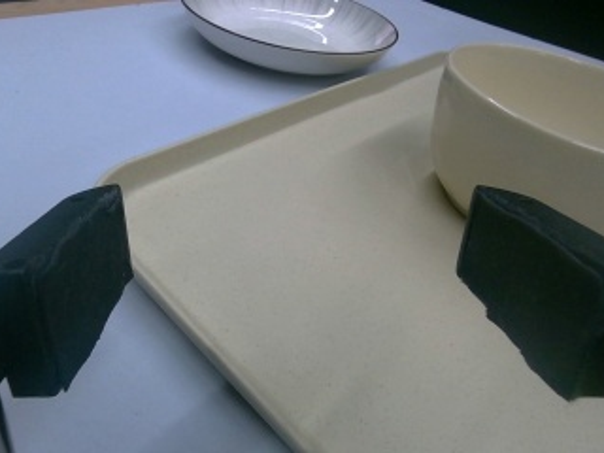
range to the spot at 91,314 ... 2.8 inches.
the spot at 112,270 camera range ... 3.2 inches.
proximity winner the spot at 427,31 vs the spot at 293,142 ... The spot at 293,142.
